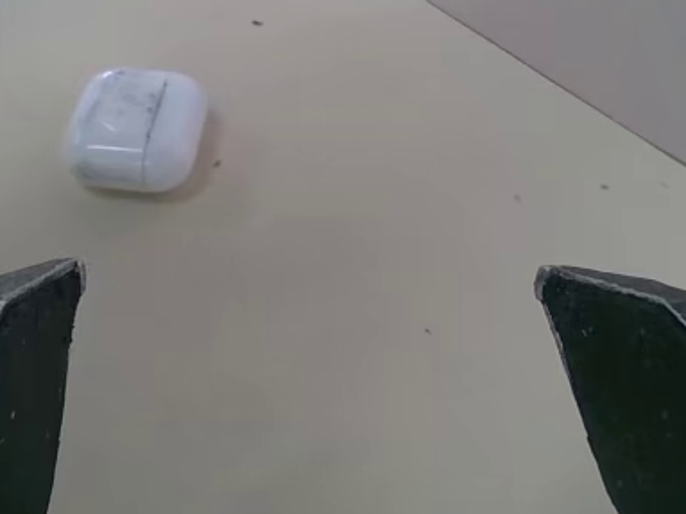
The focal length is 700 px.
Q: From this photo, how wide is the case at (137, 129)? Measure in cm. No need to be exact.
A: 4 centimeters
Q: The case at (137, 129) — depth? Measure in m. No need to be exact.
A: 0.21 meters
